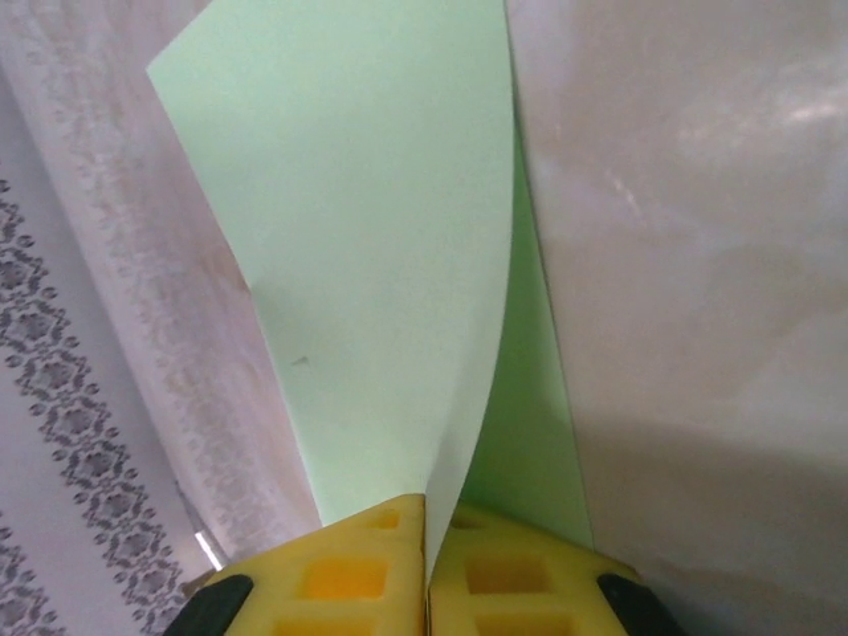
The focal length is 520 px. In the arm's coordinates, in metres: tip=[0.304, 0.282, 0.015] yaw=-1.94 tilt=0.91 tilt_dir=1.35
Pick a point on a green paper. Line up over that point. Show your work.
Green paper: at (525, 477)
Where the gripper would land: (448, 506)
Offset right in the picture ≈ 0.016 m
Offset up in the picture ≈ 0.022 m
Picture right, in the arm's axes = (cos(yaw), sin(yaw)) = (cos(-1.94), sin(-1.94)) = (-0.361, -0.933)
Picture up, in the arm's axes = (-sin(yaw), cos(yaw)) = (0.933, -0.361)
Move = offset right × picture right + offset up × picture up = 0.016 × (-0.361, -0.933) + 0.022 × (0.933, -0.361) = (0.015, -0.023) m
Target = tip + move = (0.304, 0.282) + (0.015, -0.023) = (0.319, 0.259) m
Length of the move = √(0.015² + (-0.023)²) = 0.027 m
Lined up before moving (within 0.02 m)? 0.027 ≥ 0.02, so no
